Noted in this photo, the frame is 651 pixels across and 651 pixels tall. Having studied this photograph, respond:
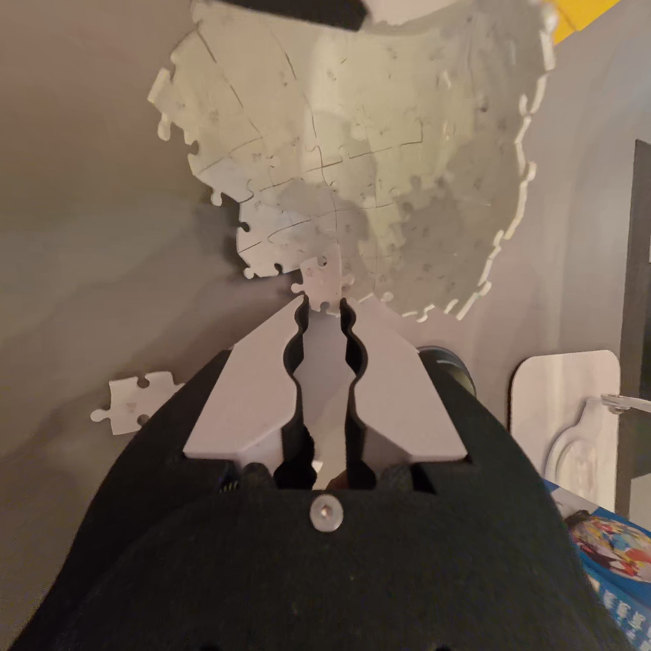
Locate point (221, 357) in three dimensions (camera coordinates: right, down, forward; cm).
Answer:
(-3.5, 1.1, 9.2)

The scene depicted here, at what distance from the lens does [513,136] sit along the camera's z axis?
9.3 centimetres

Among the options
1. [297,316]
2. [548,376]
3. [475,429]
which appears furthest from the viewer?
[548,376]

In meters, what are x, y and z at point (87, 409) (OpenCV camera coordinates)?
(-0.116, 0.041, 0.133)

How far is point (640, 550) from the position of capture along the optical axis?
14.2 cm

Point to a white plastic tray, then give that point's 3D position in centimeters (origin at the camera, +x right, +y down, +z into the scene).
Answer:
(563, 405), at (23.0, 7.7, 26.4)

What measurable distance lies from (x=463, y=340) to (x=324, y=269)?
136 mm

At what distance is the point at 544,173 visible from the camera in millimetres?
247

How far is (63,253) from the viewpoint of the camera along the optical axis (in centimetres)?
12.8

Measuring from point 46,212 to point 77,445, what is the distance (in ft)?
0.36

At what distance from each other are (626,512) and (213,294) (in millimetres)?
510

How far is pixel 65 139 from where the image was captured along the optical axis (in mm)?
126

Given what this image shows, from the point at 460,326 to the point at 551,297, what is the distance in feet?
0.38

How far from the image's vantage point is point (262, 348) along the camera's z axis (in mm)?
96

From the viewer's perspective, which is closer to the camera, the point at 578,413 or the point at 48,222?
the point at 48,222

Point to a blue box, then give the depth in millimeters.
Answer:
(616, 563), 138 millimeters

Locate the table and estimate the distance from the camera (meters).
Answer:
[70, 211], 0.128 meters

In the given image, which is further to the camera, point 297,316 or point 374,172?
point 374,172

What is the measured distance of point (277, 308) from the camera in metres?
0.17

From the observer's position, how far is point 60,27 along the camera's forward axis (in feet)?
0.41
